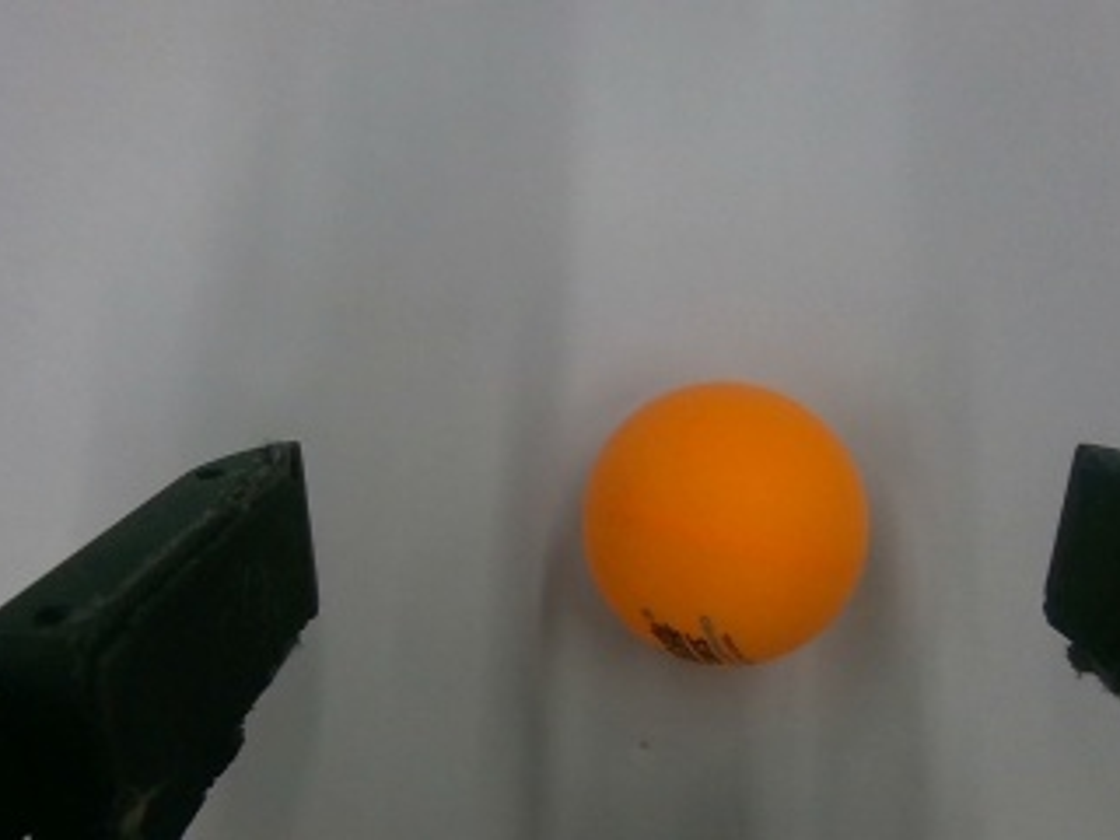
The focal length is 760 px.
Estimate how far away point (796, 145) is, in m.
0.14
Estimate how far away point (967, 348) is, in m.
0.13
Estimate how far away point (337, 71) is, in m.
0.15
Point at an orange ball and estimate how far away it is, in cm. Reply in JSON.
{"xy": [726, 523], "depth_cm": 9.7}
